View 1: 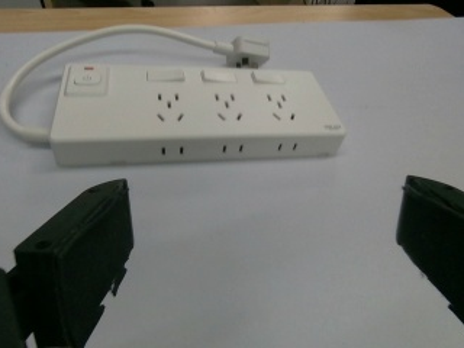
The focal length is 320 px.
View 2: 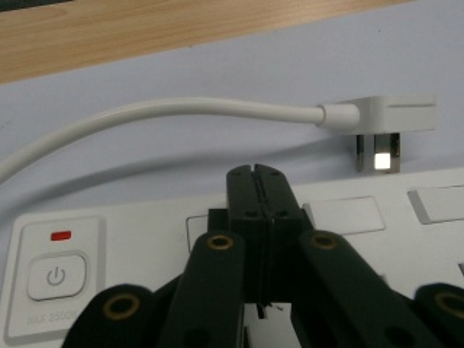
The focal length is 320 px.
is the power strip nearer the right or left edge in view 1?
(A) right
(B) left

B

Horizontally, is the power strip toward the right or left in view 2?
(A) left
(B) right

B

